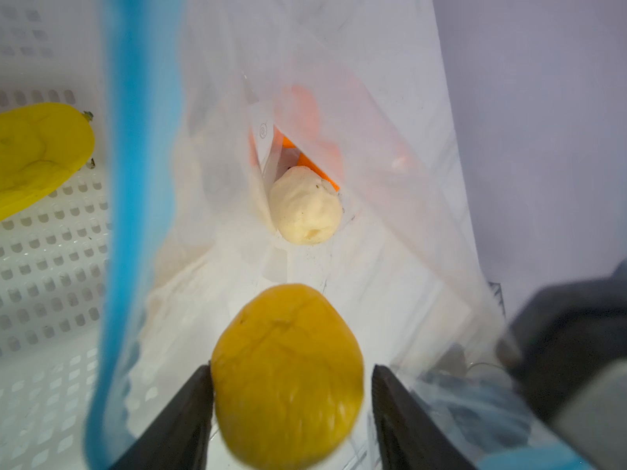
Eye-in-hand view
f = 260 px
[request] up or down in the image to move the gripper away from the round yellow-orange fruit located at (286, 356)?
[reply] down
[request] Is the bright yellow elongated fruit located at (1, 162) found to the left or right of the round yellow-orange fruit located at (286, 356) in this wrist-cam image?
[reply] left
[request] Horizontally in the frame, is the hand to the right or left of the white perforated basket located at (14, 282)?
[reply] right
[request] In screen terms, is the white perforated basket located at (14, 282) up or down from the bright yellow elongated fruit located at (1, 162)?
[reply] down
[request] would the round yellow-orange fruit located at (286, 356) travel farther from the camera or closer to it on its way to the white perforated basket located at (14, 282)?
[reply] farther
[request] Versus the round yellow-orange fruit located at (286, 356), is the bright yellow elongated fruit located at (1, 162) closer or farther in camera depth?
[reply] farther
